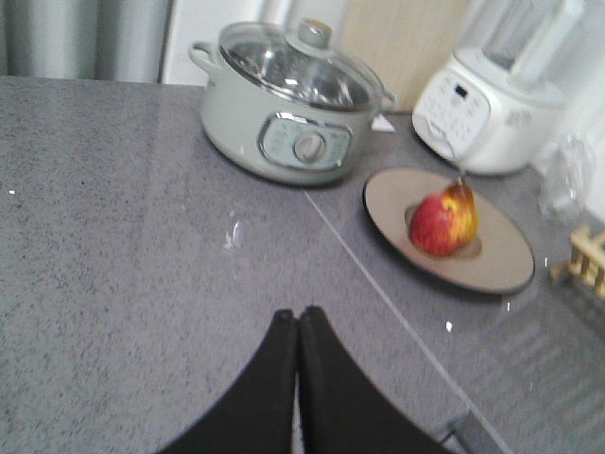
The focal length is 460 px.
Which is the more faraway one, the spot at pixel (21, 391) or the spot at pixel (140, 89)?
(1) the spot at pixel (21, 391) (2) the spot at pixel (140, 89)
(2)
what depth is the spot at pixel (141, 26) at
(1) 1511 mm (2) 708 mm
(2)
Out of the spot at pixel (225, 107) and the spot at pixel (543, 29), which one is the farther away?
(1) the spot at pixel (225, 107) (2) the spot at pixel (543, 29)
(2)
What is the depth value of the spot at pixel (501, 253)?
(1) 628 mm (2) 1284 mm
(1)
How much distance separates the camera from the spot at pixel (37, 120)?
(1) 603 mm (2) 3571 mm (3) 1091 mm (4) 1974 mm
(1)
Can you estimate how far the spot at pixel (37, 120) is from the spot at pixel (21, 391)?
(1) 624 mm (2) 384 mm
(2)
